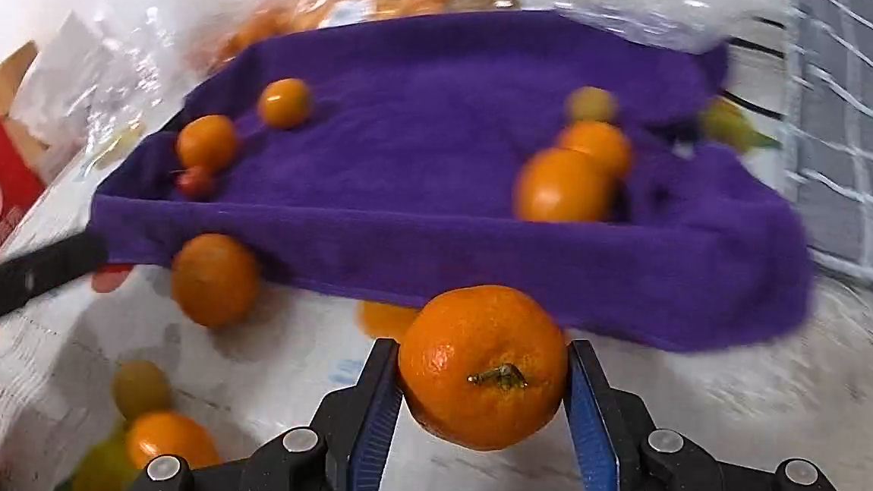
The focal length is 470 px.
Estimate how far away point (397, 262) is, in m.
0.167
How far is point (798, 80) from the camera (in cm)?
21.1
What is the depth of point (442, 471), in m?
0.132
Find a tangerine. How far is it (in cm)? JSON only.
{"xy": [483, 354], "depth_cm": 10.2}
